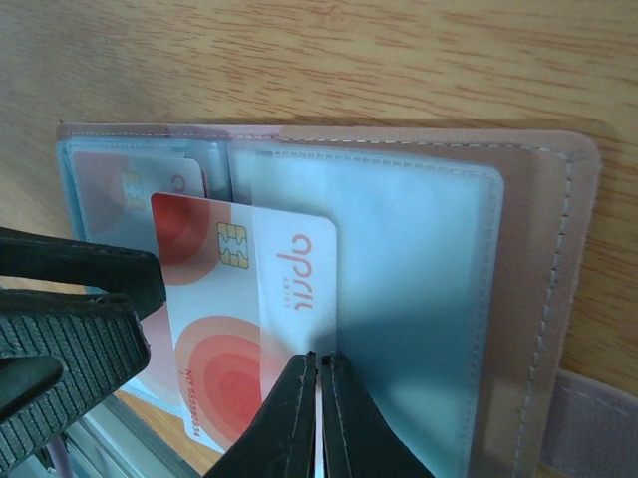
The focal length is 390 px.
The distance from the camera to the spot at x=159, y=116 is 0.112 meters.
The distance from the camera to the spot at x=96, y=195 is 0.119 meters.
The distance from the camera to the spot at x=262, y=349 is 0.101 meters.
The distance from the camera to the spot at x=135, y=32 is 0.108 meters.
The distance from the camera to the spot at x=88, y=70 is 0.126 meters.
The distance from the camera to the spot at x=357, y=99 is 0.077 meters.
